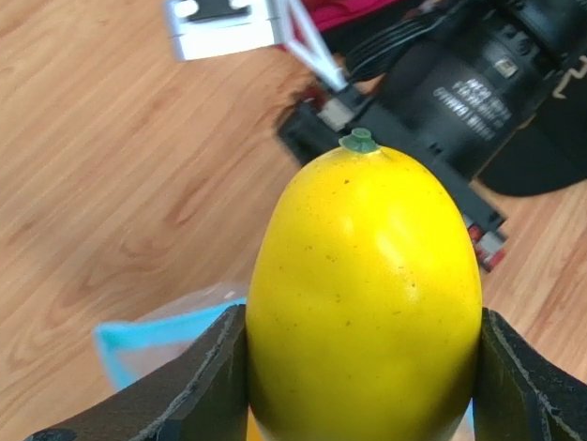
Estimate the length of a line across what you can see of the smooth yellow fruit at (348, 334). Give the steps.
Physical span ≈ 4.9 cm
Edge pixels: (245, 323), (476, 349)
Span in pixels = √((476 - 245)² + (349 - 323)²) = 232 px
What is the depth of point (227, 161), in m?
0.524
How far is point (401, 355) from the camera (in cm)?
11.8
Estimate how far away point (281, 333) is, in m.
0.122
